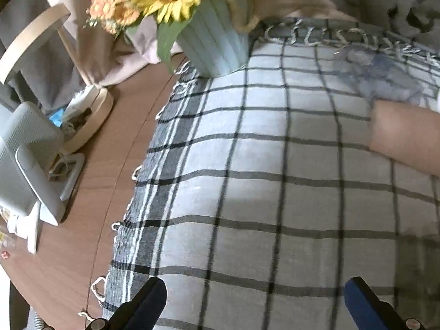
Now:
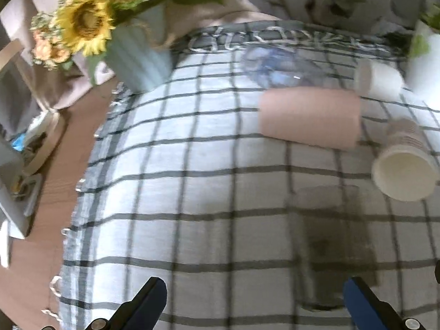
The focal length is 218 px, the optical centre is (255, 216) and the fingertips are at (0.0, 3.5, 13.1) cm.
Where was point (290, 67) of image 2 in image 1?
[396, 80]
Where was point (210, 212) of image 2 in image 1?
[316, 228]
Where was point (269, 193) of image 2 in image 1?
[377, 215]
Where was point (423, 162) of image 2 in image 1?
out of view
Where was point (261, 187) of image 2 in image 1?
[368, 206]
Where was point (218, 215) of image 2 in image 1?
[324, 232]
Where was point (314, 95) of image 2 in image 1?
[427, 118]
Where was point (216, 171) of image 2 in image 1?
[320, 180]
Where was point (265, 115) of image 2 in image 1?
[380, 129]
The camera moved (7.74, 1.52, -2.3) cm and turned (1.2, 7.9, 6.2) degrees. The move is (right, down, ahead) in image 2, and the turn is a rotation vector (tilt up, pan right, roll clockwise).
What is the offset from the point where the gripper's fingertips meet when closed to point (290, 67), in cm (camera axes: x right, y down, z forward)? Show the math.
Match in image 1: (396, 80)
Lens distortion: too large to triangulate
Estimated depth ≈ 22.1 cm
Right of the camera ≈ 4.4 cm
Down from the camera ≈ -18.5 cm
From the fingertips = (right, down, depth) - fingertips = (4.4, -18.5, 22.1) - (0.0, 3.5, 13.1) = (4.4, -22.0, 9.0) cm
Would closing now pinch that exact spot? no
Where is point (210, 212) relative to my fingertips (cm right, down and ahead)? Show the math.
Match in image 1: (316, 228)
Lens distortion: small
Corrected for the turn = (316, 228) rotated by (-1.2, -7.9, -6.2) degrees = (286, 227)
Shift in x = 286 - 210 = 76 px
Pixels from centre = 286 - 255 = 31 px
Depth = (focal length × move right - pixels from centre × move ahead) / shift = (218 × 7.74 - 31 × (-2.3)) / 76 = (1687.32 - (-71.3)) / 76 = 1758.62 / 76 = 23.1 cm
Right of the camera = (x - centre x) × depth / focal length = (210 - 255) × 23.1 / 218 = -4.8 cm
Down from the camera = (y - centre y) × depth / focal length = (212 - 216) × 23.1 / 218 = -0.4 cm
From the fingertips = (right, down, depth) - fingertips = (-4.8, -0.4, 23.1) - (0.0, 3.5, 13.1) = (-4.8, -3.9, 10.0) cm
Would closing now pinch that exact spot? no
